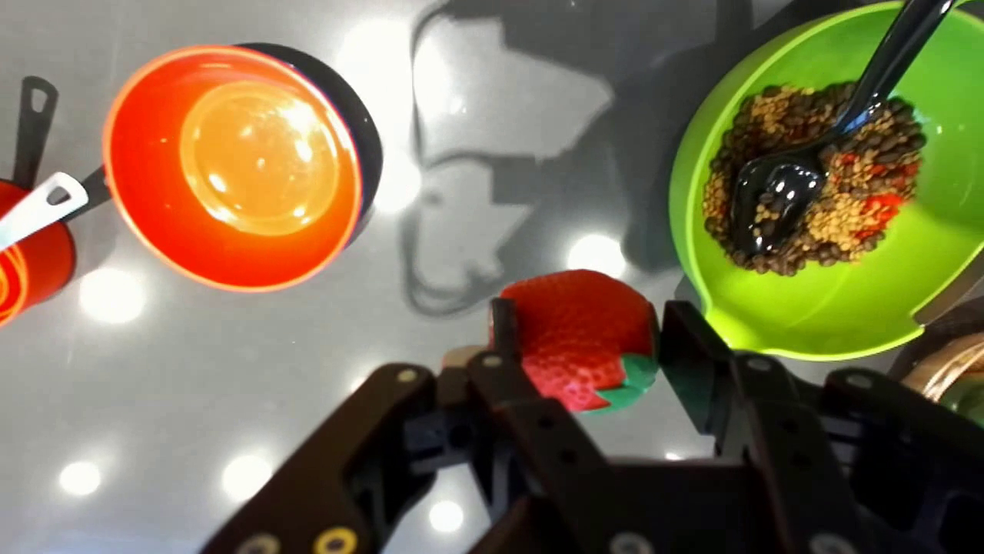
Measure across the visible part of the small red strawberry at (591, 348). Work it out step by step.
Physical size: about 4.2 cm
Edges: (567, 271), (610, 408)
Size in the image = sqrt((610 - 567)^2 + (408 - 271)^2) = 144 px
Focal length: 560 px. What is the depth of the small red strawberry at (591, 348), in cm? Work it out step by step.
Distance from the camera = focal length * physical size / size in the image = 560 * 4.2 / 144 = 16.3 cm
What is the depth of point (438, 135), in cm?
36.0
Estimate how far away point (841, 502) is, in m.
0.076
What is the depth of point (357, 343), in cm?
41.1
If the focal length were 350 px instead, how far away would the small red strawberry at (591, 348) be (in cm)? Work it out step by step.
Distance from the camera = focal length * physical size / size in the image = 350 * 4.2 / 144 = 10.2 cm
